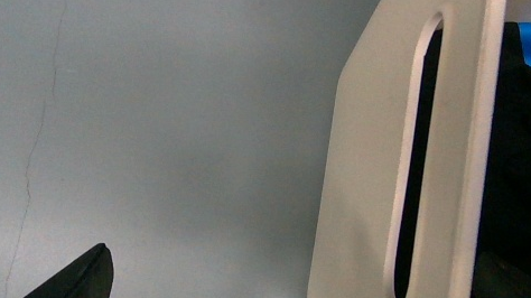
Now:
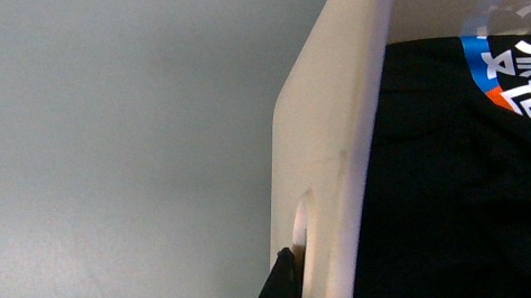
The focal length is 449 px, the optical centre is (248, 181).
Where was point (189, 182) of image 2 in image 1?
[248, 144]
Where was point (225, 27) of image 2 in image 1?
[290, 1]
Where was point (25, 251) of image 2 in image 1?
[84, 200]
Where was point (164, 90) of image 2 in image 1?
[228, 55]
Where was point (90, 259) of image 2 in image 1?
[147, 212]
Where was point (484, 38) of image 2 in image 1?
out of view
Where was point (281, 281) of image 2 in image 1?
on the gripper
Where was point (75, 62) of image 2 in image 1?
[144, 23]
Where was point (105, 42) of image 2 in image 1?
[175, 6]
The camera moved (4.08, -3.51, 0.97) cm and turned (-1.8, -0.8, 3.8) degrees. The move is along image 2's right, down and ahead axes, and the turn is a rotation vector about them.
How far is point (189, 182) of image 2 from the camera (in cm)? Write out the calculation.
In image 1: (248, 144)
Lens distortion: small
With the camera's turn undone = (248, 144) rotated by (1.8, 0.8, -3.8) degrees = (251, 130)
Disparity in x = 251 - 189 = 62 px
Pixels from centre = 251 - 248 = 3 px
Depth = (focal length * move right - pixels from centre * move ahead) / disparity = (449 * 4.08 - 3 * 0.97) / 62 = (1831.92 - 2.91) / 62 = 1829.01 / 62 = 29.5 cm
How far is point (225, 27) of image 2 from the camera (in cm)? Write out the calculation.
In image 1: (290, 1)
Lens distortion: small
With the camera's turn undone = (290, 1) rotated by (1.8, 0.8, -3.8) degrees = (284, -18)
Disparity in x = 284 - 225 = 59 px
Pixels from centre = 284 - 248 = 36 px
Depth = (focal length * move right - pixels from centre * move ahead) / disparity = (449 * 4.08 - 36 * 0.97) / 59 = (1831.92 - 34.92) / 59 = 1797 / 59 = 30.5 cm
